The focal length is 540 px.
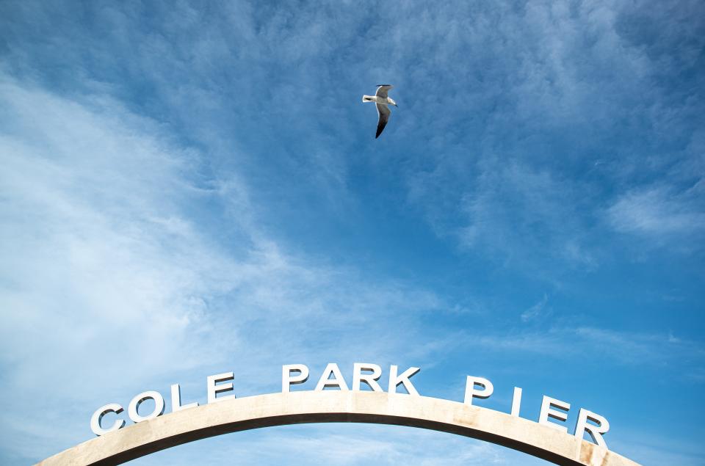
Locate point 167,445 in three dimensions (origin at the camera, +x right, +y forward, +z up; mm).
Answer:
(-6003, 17688, -6923)

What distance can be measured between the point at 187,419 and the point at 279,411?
9.64 ft

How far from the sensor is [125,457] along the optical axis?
17469 millimetres

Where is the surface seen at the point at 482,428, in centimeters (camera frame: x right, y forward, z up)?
(405, 1692, -607)

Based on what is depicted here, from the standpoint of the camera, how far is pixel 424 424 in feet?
57.6

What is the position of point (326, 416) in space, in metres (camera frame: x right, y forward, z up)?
(-0.84, 17.59, -5.94)

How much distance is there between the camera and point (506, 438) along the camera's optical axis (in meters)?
16.8

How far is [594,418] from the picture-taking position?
16281 millimetres

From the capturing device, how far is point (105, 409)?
680 inches

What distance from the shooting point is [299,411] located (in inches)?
687

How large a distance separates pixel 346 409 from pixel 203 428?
15.1 feet

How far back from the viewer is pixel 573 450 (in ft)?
53.4

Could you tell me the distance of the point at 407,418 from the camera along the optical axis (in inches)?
683

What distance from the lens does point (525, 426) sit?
54.9 ft

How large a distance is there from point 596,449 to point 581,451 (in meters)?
0.45

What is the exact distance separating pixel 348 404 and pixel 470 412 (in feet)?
12.6

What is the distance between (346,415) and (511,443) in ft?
17.2

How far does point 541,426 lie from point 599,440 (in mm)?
1637
